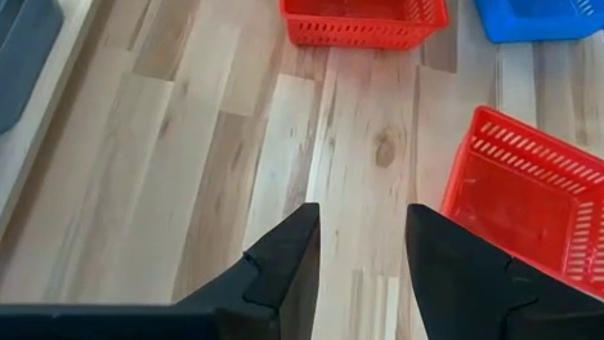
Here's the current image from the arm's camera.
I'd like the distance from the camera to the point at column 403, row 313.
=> About 0.343 metres
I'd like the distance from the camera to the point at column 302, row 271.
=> About 0.073 metres
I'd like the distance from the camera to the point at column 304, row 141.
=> About 0.375 metres
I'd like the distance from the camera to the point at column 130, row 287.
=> About 0.326 metres
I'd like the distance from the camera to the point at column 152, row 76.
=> About 0.377 metres
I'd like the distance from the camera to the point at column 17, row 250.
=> About 0.324 metres
